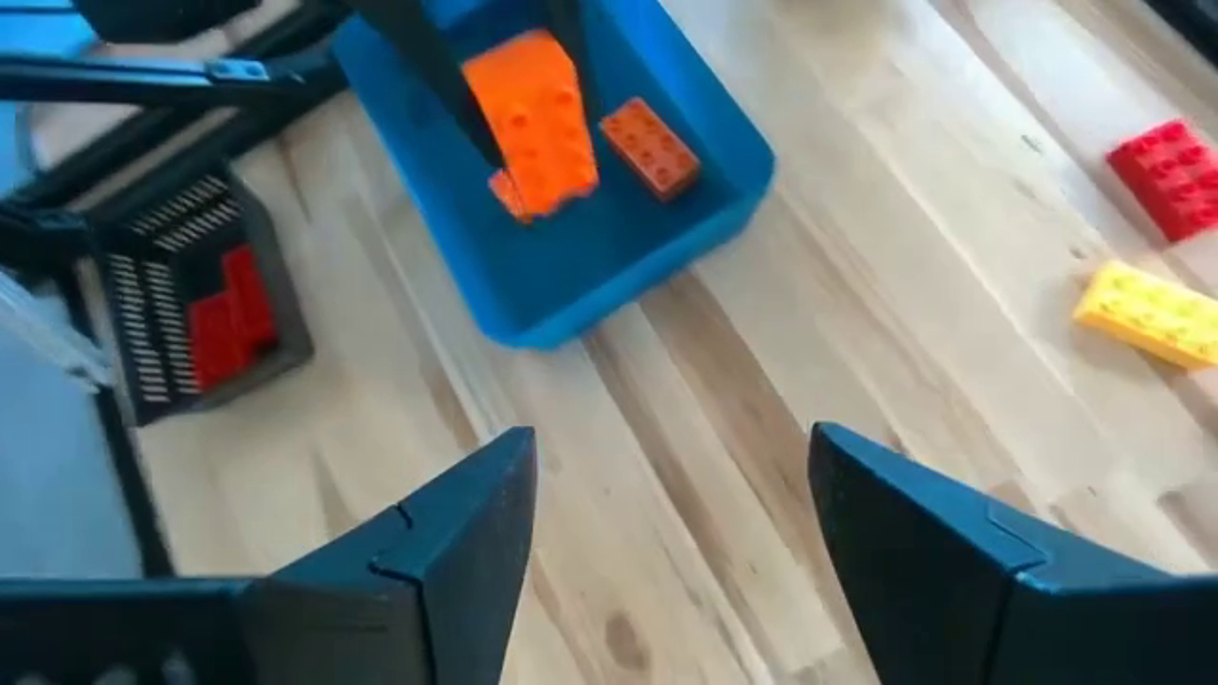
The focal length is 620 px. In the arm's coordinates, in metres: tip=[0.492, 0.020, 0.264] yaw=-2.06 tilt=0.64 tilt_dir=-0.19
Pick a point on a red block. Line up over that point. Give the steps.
Red block: at (252, 305)
Where the gripper would land: (739, 484)
Offset right in the image ≈ -0.316 m
Offset up in the image ≈ 0.116 m
Image right, in the arm's axes = (cos(yaw), sin(yaw)) = (cos(-2.06), sin(-2.06)) = (-0.470, -0.883)
Image up, in the arm's axes = (-sin(yaw), cos(yaw)) = (0.883, -0.470)
Move = offset right * image right + offset up * image up = -0.316 * (-0.470, -0.883) + 0.116 * (0.883, -0.470) = (0.251, 0.225) m
New position = tip + move = (0.492, 0.020) + (0.251, 0.225) = (0.743, 0.245) m
Distance to move = sqrt(0.251^2 + 0.225^2) = 0.337 m
Lined up already (within 0.02 m)? 0.337 >= 0.02, so no
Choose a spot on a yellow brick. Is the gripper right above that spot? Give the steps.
Yellow brick: at (1139, 307)
Where the gripper would land: (739, 484)
Offset right in the image ≈ 0.215 m
Offset up in the image ≈ 0.090 m
Image right, in the arm's axes = (cos(yaw), sin(yaw)) = (cos(-2.06), sin(-2.06)) = (-0.470, -0.883)
Image up, in the arm's axes = (-sin(yaw), cos(yaw)) = (0.883, -0.470)
Move = offset right * image right + offset up * image up = 0.215 * (-0.470, -0.883) + 0.090 * (0.883, -0.470) = (-0.022, -0.232) m
New position = tip + move = (0.492, 0.020) + (-0.022, -0.232) = (0.470, -0.212) m
Distance to move = sqrt((-0.022)^2 + (-0.232)^2) = 0.233 m
Lined up (within 0.02 m)? 0.233 >= 0.02, so no
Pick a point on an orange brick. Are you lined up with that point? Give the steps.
Orange brick: at (644, 141)
Where the gripper would land: (739, 484)
Offset right in the image ≈ -0.050 m
Offset up in the image ≈ 0.213 m
Image right, in the arm's axes = (cos(yaw), sin(yaw)) = (cos(-2.06), sin(-2.06)) = (-0.470, -0.883)
Image up, in the arm's axes = (-sin(yaw), cos(yaw)) = (0.883, -0.470)
Move = offset right * image right + offset up * image up = -0.050 * (-0.470, -0.883) + 0.213 * (0.883, -0.470) = (0.212, -0.056) m
New position = tip + move = (0.492, 0.020) + (0.212, -0.056) = (0.704, -0.036) m
Distance to move = sqrt(0.212^2 + (-0.056)^2) = 0.219 m
Lined up (within 0.02 m)? 0.219 >= 0.02, so no
